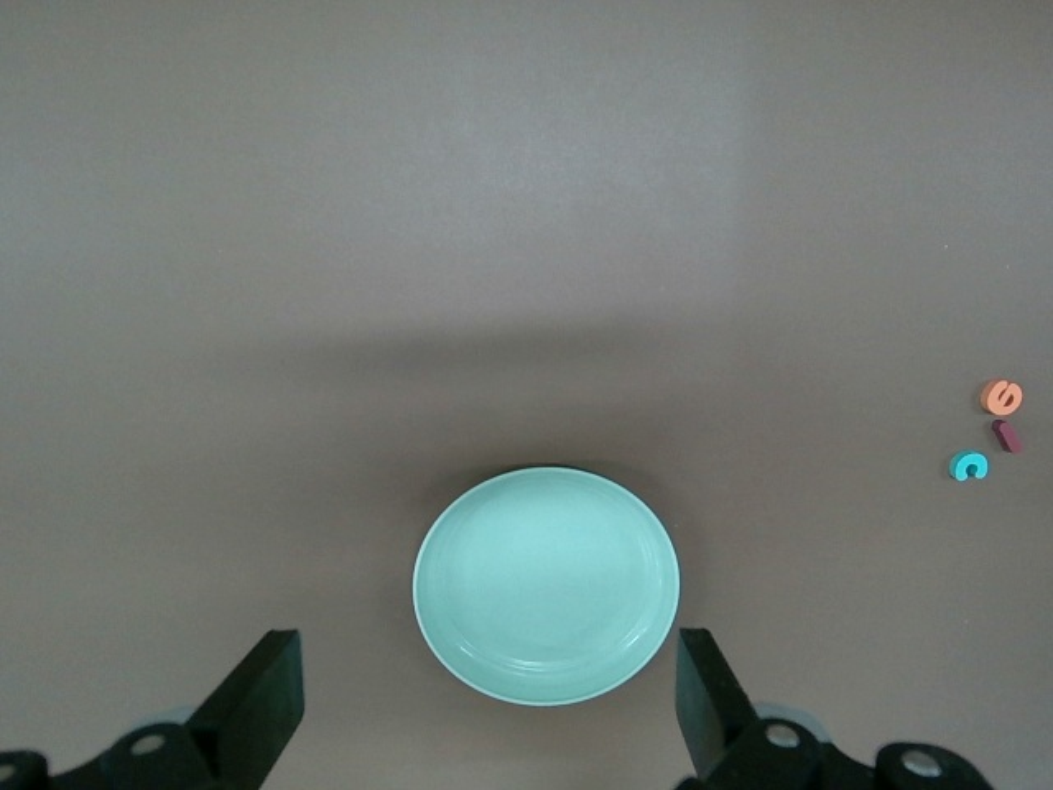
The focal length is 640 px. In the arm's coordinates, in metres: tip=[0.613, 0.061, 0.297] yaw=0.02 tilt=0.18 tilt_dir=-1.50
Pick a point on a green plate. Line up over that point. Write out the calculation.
Green plate: pixel (547, 576)
Going straight down, the gripper lands at: (512, 374)
Error right in the picture ≈ 0.023 m
Error up in the picture ≈ -0.157 m
Picture right, in the arm's axes = (cos(yaw), sin(yaw)) = (cos(0.02), sin(0.02)) = (1.000, 0.020)
Picture up, in the arm's axes = (-sin(yaw), cos(yaw)) = (-0.020, 1.000)
Move = error right · picture right + error up · picture up = 0.023 · (1.000, 0.020) + (-0.157) · (-0.020, 1.000) = (0.026, -0.157) m
New position = tip + move = (0.613, 0.061) + (0.026, -0.157) = (0.639, -0.096) m
Length of the move = √(0.026² + (-0.157)²) = 0.159 m
Lined up to begin with (within 0.02 m)? 0.159 ≥ 0.02, so no
